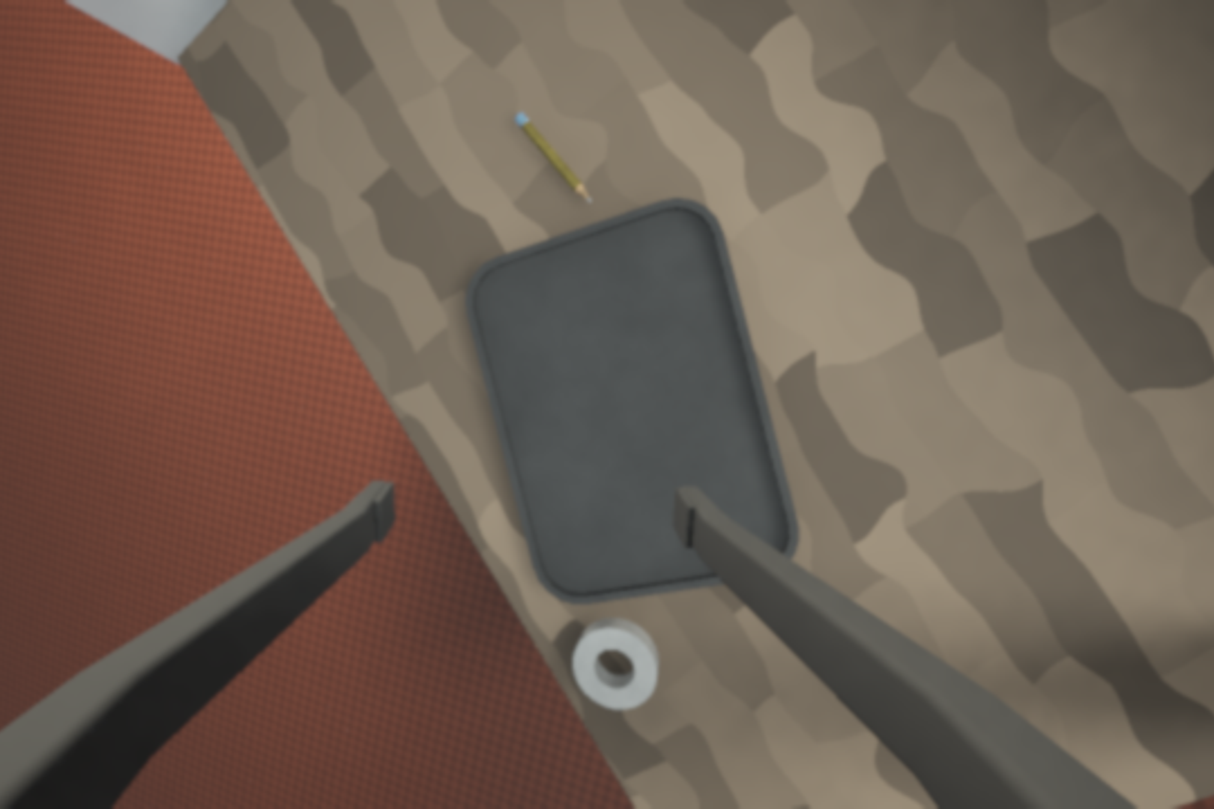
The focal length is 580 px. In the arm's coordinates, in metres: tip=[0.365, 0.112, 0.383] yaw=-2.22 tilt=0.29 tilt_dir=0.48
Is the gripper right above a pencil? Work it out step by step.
Pencil: pixel (551, 156)
Where the gripper would land: (635, 410)
Error right in the picture ≈ -0.070 m
Error up in the picture ≈ 0.193 m
Picture right, in the arm's axes = (cos(yaw), sin(yaw)) = (cos(-2.22), sin(-2.22)) = (-0.605, -0.797)
Picture up, in the arm's axes = (-sin(yaw), cos(yaw)) = (0.797, -0.605)
Move = error right * picture right + error up * picture up = -0.070 * (-0.605, -0.797) + 0.193 * (0.797, -0.605) = (0.196, -0.061) m
New position = tip + move = (0.365, 0.112) + (0.196, -0.061) = (0.561, 0.051) m
Distance to move = sqrt(0.196^2 + (-0.061)^2) = 0.205 m
Lined up (within 0.02 m)? 0.205 >= 0.02, so no
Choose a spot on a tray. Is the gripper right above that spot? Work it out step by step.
Tray: pixel (628, 401)
Where the gripper would land: (635, 410)
Error right in the picture ≈ -0.005 m
Error up in the picture ≈ 0.007 m
Picture right, in the arm's axes = (cos(yaw), sin(yaw)) = (cos(-2.22), sin(-2.22)) = (-0.605, -0.797)
Picture up, in the arm's axes = (-sin(yaw), cos(yaw)) = (0.797, -0.605)
Move = error right * picture right + error up * picture up = -0.005 * (-0.605, -0.797) + 0.007 * (0.797, -0.605) = (0.009, 0.000) m
New position = tip + move = (0.365, 0.112) + (0.009, 0.000) = (0.374, 0.112) m
Distance to move = sqrt(0.009^2 + 0.000^2) = 0.009 m
Lined up (within 0.02 m)? 0.009 < 0.02, so yes
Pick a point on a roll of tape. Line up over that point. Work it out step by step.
Roll of tape: pixel (612, 684)
Where the gripper would land: (635, 410)
Error right in the picture ≈ -0.010 m
Error up in the picture ≈ -0.217 m
Picture right, in the arm's axes = (cos(yaw), sin(yaw)) = (cos(-2.22), sin(-2.22)) = (-0.605, -0.797)
Picture up, in the arm's axes = (-sin(yaw), cos(yaw)) = (0.797, -0.605)
Move = error right * picture right + error up * picture up = -0.010 * (-0.605, -0.797) + (-0.217) * (0.797, -0.605) = (-0.167, 0.139) m
New position = tip + move = (0.365, 0.112) + (-0.167, 0.139) = (0.198, 0.251) m
Distance to move = sqrt((-0.167)^2 + 0.139^2) = 0.217 m
Lined up already (within 0.02 m)? 0.217 >= 0.02, so no
